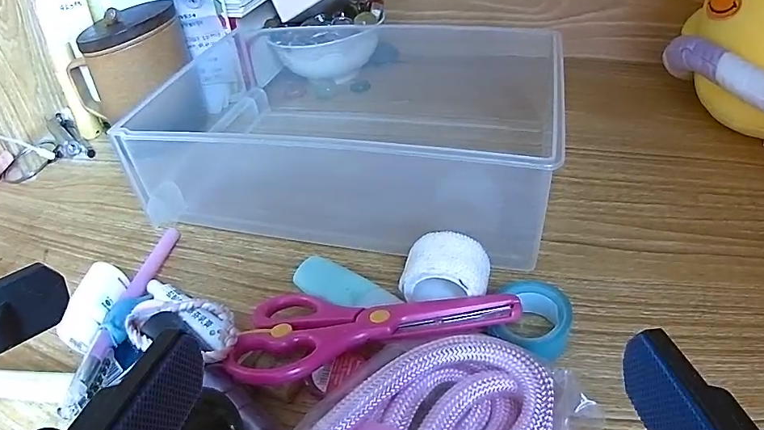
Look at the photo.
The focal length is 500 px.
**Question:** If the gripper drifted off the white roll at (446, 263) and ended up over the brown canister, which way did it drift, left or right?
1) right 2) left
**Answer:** 2

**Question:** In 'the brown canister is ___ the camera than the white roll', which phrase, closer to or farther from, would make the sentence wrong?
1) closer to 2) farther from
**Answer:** 1

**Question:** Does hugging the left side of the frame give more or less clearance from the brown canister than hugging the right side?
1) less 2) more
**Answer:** 1

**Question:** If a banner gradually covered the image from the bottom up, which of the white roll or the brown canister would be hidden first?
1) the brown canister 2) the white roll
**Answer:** 2

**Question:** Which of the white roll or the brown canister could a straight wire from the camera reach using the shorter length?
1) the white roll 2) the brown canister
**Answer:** 1

